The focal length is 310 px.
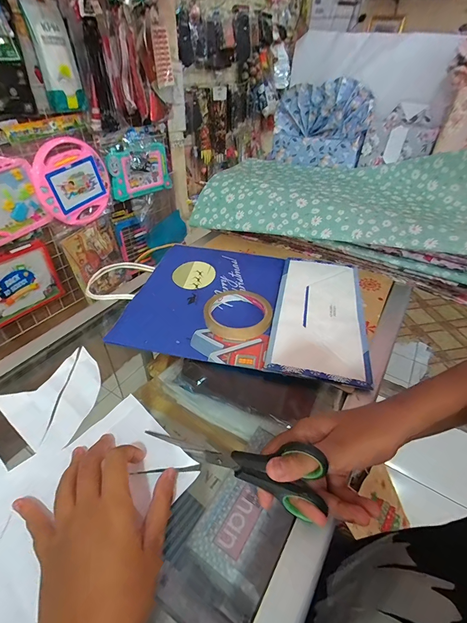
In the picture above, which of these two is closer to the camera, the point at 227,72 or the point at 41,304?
the point at 41,304

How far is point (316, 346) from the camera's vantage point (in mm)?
381

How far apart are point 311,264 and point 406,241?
141 millimetres

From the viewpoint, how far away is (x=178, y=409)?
1.768 feet

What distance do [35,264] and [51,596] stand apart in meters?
1.131

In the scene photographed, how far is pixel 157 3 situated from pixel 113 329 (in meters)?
1.219

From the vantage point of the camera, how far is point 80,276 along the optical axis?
122.6 cm

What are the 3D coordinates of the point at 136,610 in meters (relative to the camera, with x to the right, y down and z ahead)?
(-0.058, 0.179, 0.184)

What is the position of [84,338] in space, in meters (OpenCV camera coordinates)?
(-0.248, 0.045, 0.512)

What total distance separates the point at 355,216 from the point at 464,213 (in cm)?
21.8

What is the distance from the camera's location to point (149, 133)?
1.248 meters

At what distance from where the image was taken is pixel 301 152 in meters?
0.729

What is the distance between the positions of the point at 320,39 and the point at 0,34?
2.528 feet

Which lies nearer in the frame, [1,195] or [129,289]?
[129,289]

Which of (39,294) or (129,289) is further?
(39,294)

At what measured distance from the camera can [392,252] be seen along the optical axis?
0.494 metres

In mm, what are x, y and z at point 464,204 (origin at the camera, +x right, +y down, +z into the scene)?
(409, -189, 546)

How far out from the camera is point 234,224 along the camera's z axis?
573 millimetres

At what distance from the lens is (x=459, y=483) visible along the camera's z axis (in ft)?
3.893

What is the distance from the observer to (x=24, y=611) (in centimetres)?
20.4

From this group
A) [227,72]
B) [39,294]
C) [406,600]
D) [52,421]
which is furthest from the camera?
[227,72]

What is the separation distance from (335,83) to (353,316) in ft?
1.786

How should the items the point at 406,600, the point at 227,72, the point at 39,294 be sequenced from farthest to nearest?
the point at 227,72, the point at 39,294, the point at 406,600
